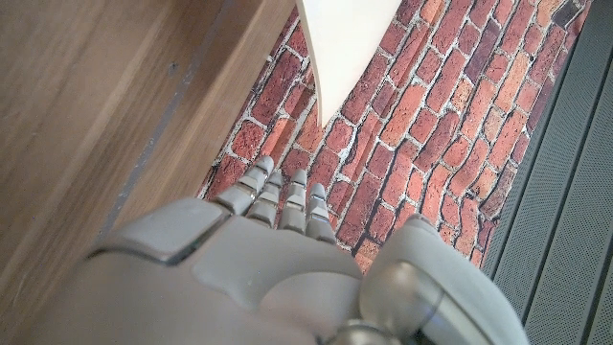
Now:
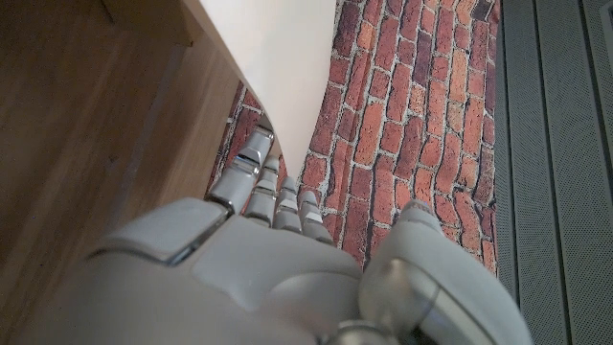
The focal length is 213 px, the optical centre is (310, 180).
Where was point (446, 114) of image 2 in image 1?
[485, 119]
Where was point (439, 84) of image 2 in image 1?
[489, 85]
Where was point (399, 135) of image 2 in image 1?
[431, 126]
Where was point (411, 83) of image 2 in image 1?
[461, 75]
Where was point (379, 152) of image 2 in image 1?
[406, 137]
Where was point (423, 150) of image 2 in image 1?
[449, 149]
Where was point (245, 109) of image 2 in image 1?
[287, 51]
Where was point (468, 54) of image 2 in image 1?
[532, 61]
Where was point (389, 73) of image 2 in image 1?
[443, 57]
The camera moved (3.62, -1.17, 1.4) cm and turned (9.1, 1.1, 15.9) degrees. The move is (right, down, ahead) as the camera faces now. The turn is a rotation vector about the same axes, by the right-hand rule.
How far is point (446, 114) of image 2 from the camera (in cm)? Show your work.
Same point in image 1: (485, 119)
Lens distortion: small
Without the rotation = (485, 119) rotated by (-9.1, -1.1, -15.9) degrees = (453, 113)
Parallax in x = 453 - 446 = 7 px, too small to triangulate
Depth by eye: about 67.7 cm
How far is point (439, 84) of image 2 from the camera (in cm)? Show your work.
Same point in image 1: (489, 85)
Lens distortion: small, but non-square pixels can throw off triangulation
Depth by eye: about 69.1 cm
